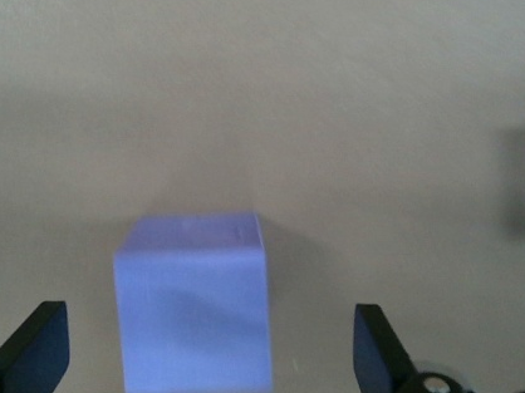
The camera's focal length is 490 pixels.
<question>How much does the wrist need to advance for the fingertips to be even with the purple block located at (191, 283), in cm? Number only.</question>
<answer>2.7</answer>
